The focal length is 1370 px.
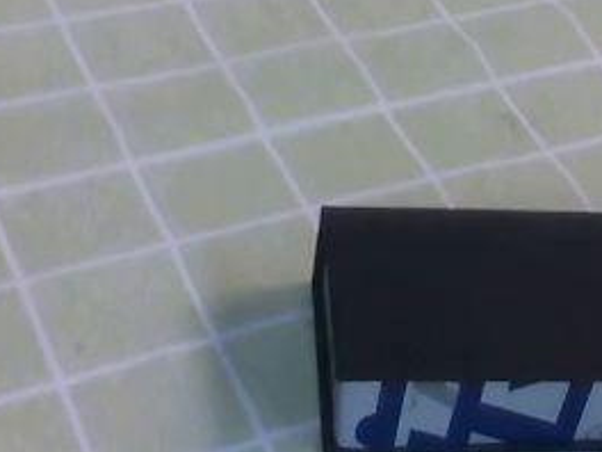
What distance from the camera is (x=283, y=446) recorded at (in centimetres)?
40.1

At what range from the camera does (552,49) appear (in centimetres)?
52.6

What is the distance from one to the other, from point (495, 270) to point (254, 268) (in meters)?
0.087

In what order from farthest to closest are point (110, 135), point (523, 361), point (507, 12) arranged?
point (507, 12)
point (110, 135)
point (523, 361)

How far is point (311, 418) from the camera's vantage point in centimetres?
40.9

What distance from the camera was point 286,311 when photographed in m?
0.435

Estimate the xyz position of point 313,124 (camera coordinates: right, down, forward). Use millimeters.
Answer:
(4, -36, 493)

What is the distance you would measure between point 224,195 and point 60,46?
0.304 feet

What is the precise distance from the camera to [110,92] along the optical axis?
1.633ft

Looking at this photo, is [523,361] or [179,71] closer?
[523,361]

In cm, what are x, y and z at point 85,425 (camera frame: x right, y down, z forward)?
(-6.2, 5.8, 40.4)

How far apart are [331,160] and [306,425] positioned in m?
0.111

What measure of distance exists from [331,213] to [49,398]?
9.8 centimetres

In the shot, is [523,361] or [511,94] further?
[511,94]

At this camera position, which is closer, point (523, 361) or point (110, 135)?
point (523, 361)

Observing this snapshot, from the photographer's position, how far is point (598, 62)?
0.522 meters

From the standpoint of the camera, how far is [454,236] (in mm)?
405

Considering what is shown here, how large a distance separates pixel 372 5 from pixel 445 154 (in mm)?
84

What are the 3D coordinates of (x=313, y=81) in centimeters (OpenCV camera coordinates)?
(0.5, -5.3, 50.9)

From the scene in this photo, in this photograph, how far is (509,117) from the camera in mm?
500

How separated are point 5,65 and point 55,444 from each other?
0.162 meters

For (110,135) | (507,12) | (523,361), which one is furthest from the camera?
(507,12)

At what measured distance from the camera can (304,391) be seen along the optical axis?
41.5 centimetres
